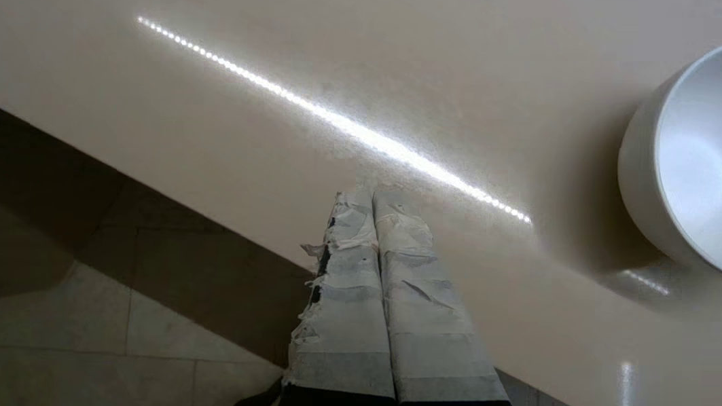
The depth of the dish at pixel (701, 157) is 253 millimetres.
The straight-line distance between point (238, 79) and the dish at pixel (701, 157) is 260 millimetres.
The distance between the lens and point (623, 338) is 261 millimetres.
The actual distance between point (574, 73) and point (642, 240) is close to 106 millimetres.
